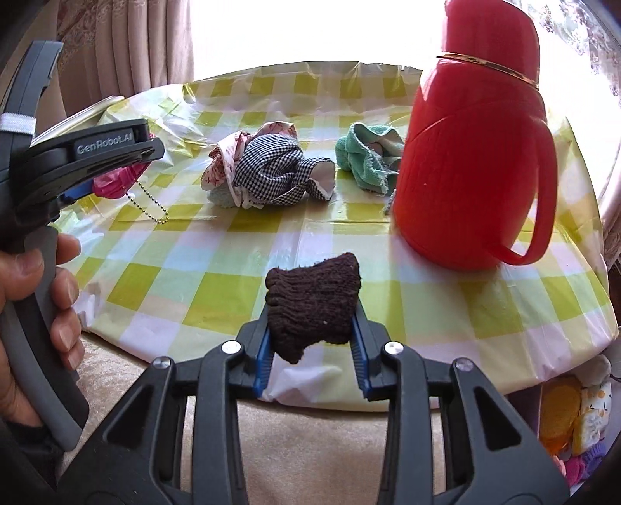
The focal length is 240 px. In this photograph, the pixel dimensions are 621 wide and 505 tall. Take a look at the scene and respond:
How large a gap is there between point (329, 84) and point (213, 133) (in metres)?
0.294

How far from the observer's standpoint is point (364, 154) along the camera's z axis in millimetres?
265

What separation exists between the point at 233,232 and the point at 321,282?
0.523 ft

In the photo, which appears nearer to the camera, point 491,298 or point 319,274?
point 319,274

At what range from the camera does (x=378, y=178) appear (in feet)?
0.790

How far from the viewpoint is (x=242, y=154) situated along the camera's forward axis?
240 mm

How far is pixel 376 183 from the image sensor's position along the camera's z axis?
0.249m

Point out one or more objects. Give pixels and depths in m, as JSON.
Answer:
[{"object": "pink floral cloth", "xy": [229, 155], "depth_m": 0.231}, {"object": "black-and-white checked cloth", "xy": [276, 175], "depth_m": 0.244}, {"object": "yellow checked tablecloth", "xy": [217, 280], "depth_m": 0.191}, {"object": "tall red thermos jug", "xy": [474, 155], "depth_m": 0.122}, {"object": "dark brown knitted cloth", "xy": [313, 303], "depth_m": 0.101}, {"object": "green towel", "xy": [365, 155], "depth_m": 0.264}]

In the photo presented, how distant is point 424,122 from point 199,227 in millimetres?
244

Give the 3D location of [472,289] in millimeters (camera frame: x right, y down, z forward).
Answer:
(133, 40, 166)

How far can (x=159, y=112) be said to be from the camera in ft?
1.310

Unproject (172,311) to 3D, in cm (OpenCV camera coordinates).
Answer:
(-11.7, 5.8, 16.7)

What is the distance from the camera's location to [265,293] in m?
0.180

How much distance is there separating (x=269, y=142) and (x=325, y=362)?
21.9 centimetres

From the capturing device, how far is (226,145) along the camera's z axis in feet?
0.760

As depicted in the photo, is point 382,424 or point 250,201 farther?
point 250,201

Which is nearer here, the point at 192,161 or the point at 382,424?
the point at 382,424

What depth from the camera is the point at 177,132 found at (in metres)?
0.420
